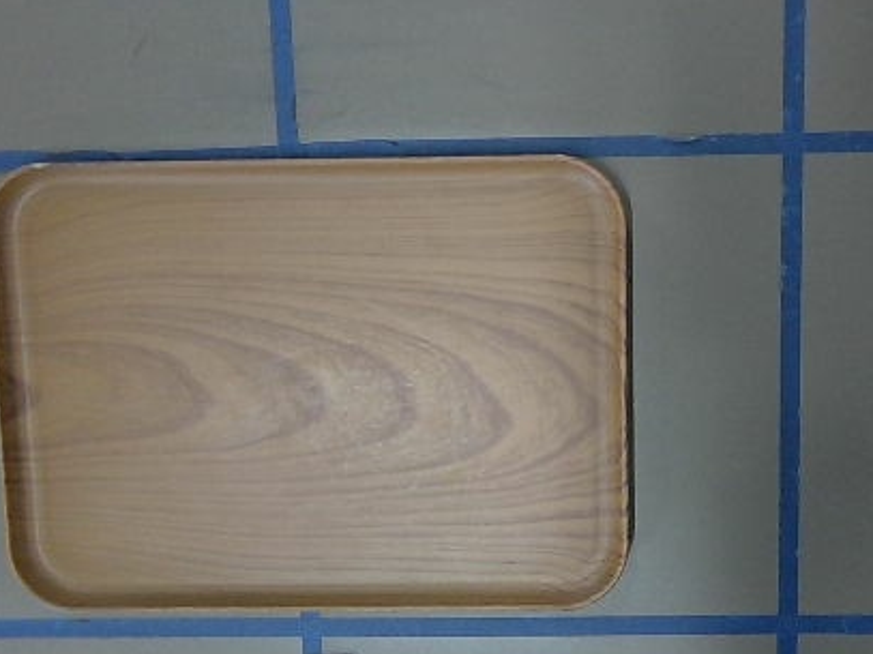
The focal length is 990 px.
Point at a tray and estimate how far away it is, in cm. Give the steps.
Location: (301, 382)
Endpoints: (305, 162), (310, 606)
Span in pixels = √((310 − 305)² + (606 − 162)²) = 444 px
Real span ≈ 22.5 cm
Depth = focal length × real span / span in pixels = 990 × 22.5 / 444 = 50.2 cm
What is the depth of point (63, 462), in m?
0.50
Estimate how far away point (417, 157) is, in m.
0.48
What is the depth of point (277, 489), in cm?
50.2
